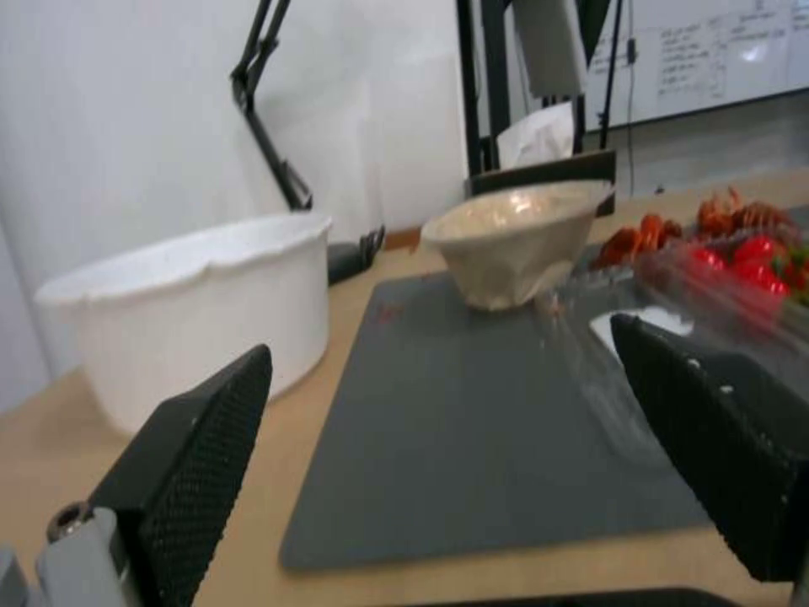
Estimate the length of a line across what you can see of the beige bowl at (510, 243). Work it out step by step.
True size ≈ 16.6 cm
Endpoints: (452, 274), (612, 191)
Size in the image = √((612 − 452)² + (274 − 191)²) = 180 px
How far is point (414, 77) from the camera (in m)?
0.677
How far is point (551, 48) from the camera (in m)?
1.291
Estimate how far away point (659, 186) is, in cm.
262.9
